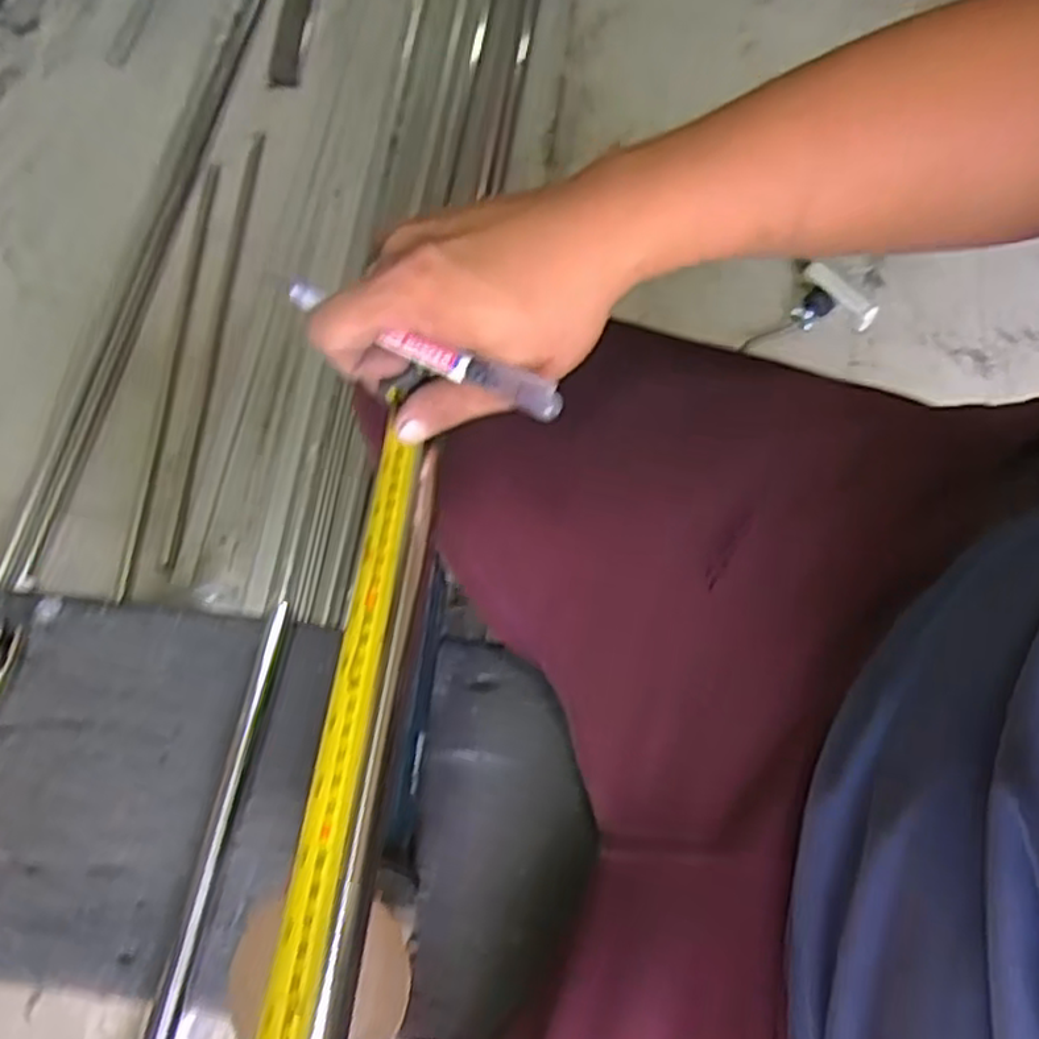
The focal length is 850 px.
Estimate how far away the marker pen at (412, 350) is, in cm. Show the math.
Opposite edges: (287, 290), (562, 407)
Actual span across the view ≈ 13.5 cm
Apparent span = √((562 − 287)² + (407 − 290)²) = 299 px
Distance = focal length × actual span ÷ apparent span = 850 × 13.5 ÷ 299 = 38.4 cm
